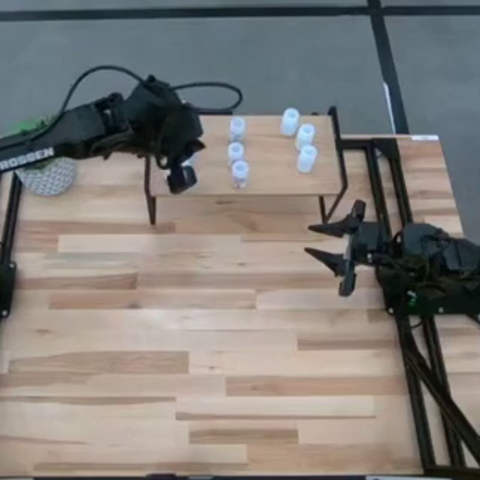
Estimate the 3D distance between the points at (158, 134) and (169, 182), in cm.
8.8
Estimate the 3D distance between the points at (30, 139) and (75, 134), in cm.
6.5
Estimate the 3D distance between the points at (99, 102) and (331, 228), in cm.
49.6
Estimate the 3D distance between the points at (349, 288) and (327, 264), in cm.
7.6
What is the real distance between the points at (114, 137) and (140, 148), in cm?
7.8
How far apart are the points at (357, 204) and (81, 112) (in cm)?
53.4
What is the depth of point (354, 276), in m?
0.846
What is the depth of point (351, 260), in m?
0.878
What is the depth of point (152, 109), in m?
0.712
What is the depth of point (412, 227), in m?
0.796
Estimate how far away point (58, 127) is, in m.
0.703
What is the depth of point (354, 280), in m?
0.844
